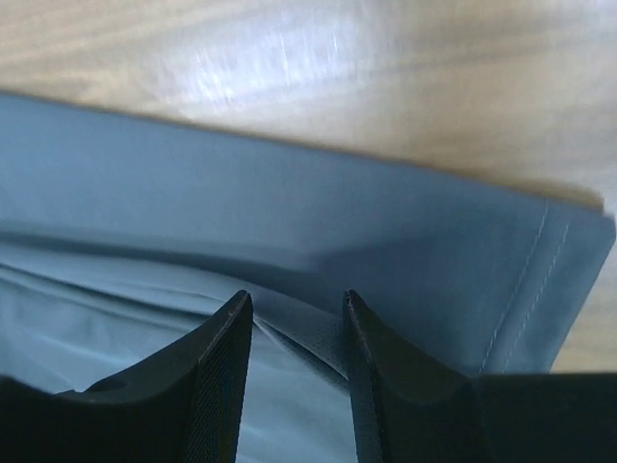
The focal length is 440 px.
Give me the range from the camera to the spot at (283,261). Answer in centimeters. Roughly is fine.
17 centimeters
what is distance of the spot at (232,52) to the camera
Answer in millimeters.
152 millimeters
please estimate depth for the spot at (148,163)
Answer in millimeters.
180 millimeters
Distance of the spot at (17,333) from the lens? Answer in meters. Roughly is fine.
0.24 meters
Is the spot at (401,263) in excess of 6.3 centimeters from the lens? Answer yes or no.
yes
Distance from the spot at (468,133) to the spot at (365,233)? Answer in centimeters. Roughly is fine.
5 centimeters
